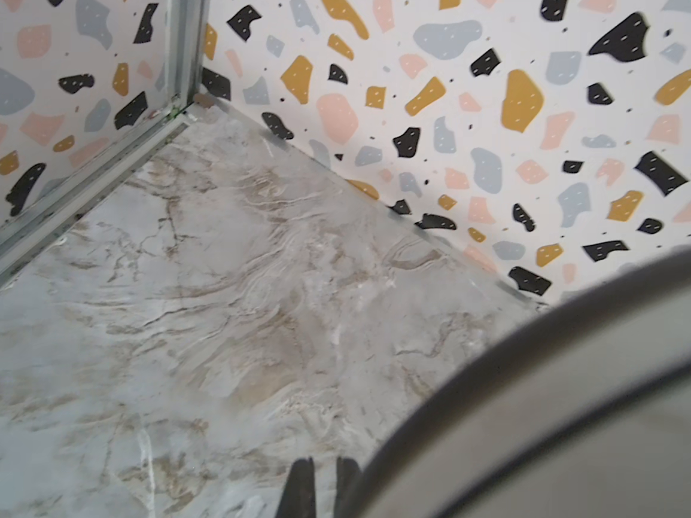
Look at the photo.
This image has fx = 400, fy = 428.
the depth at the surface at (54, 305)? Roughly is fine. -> approximately 320 millimetres
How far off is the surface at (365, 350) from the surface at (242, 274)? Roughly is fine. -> approximately 143 millimetres
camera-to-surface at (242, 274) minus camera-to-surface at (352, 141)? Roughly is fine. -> approximately -119 millimetres
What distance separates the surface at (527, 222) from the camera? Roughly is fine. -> approximately 514 millimetres
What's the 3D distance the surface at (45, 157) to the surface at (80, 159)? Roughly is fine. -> approximately 48 millimetres
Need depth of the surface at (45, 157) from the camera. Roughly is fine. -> approximately 391 millimetres
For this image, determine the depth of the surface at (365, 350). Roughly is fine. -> approximately 411 millimetres
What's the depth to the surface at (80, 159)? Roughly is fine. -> approximately 437 millimetres
